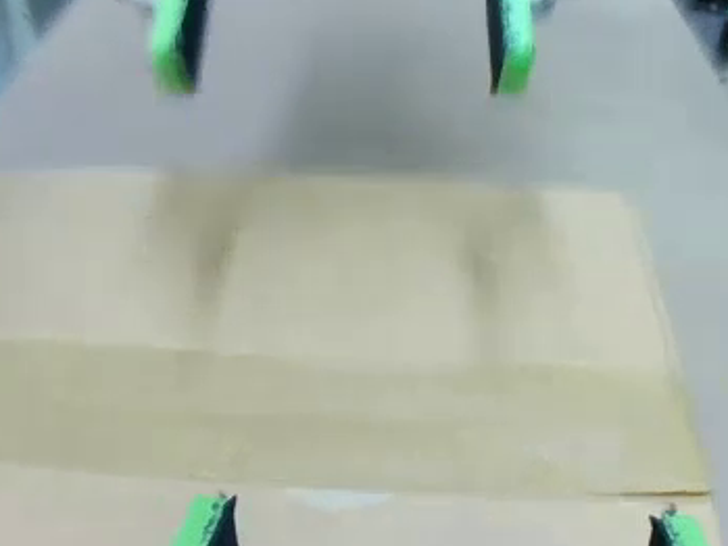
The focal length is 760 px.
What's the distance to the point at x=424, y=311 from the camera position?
Roughly 26.5 centimetres.
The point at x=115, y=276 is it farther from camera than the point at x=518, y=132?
No.
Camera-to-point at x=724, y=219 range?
Roughly 46.0 centimetres.
